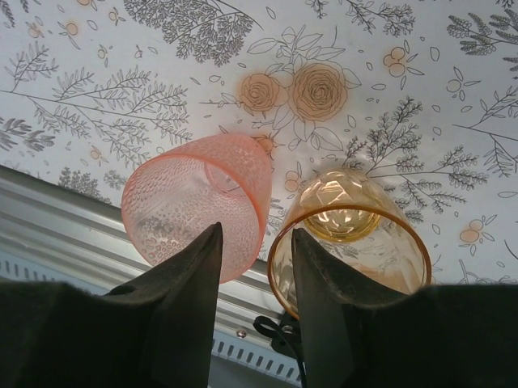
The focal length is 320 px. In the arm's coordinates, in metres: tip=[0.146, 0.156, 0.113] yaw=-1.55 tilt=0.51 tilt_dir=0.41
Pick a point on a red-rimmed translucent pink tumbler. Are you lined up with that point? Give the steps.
Red-rimmed translucent pink tumbler: pixel (213, 179)
Spot straight below the gripper: (261, 224)
Error right in the image ≈ -0.059 m
Error up in the image ≈ -0.015 m, after correcting for the viewing angle (in raw pixels, the point is above the landing spot)
Image right, in the arm's axes = (cos(yaw), sin(yaw)) = (cos(-1.55), sin(-1.55)) = (0.021, -1.000)
Image up, in the arm's axes = (-sin(yaw), cos(yaw)) = (1.000, 0.021)
Move = error right × image right + error up × image up = -0.059 × (0.021, -1.000) + (-0.015) × (1.000, 0.021) = (-0.016, 0.059) m
Target = tip + move = (0.146, 0.156) + (-0.016, 0.059) = (0.130, 0.215) m
Length of the move = √((-0.016)² + 0.059²) = 0.061 m
Lined up (within 0.02 m)? 0.061 ≥ 0.02, so no
